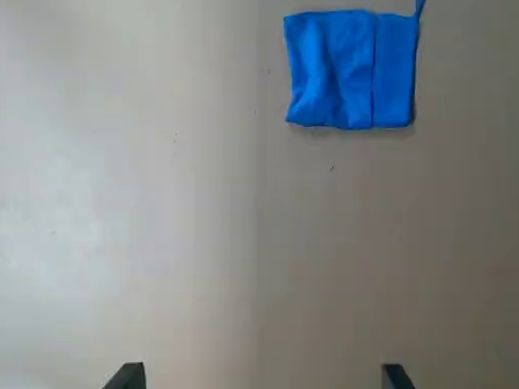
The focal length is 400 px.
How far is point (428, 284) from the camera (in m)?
0.61
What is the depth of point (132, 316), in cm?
63.3
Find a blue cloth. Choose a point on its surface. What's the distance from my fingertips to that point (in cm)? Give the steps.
Where the fingertips would meet: pixel (266, 367), depth ≈ 15.6 cm
Blue cloth: pixel (352, 58), depth ≈ 52.5 cm
Forward = object depth - fingertip depth = 52.5 - 15.6 = 36.9 cm
Right of the fingertips ≈ 9.3 cm
Down from the fingertips ≈ -27.8 cm
Total distance = √(forward² + right² + down²) = √(36.9² + 9.3² + (-27.8)²) = 47.1 cm
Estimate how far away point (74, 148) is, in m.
0.57
